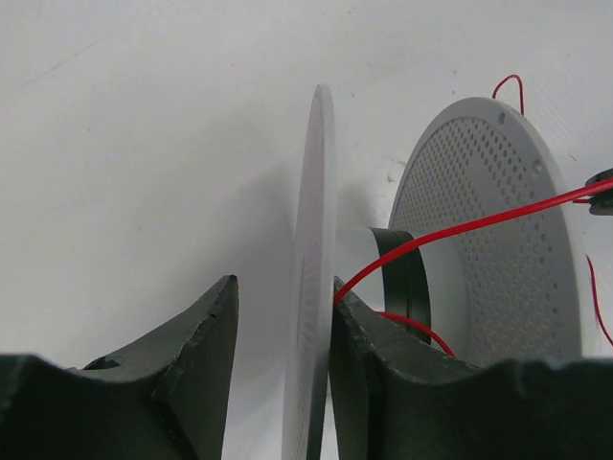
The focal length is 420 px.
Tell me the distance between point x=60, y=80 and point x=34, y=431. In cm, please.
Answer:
about 35cm
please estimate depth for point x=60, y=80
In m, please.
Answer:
about 0.31m
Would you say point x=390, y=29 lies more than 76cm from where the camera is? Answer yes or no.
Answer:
no
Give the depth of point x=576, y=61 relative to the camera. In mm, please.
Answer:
about 334mm
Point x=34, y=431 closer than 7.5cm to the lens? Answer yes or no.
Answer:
yes
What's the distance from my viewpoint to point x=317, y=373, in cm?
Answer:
about 10cm
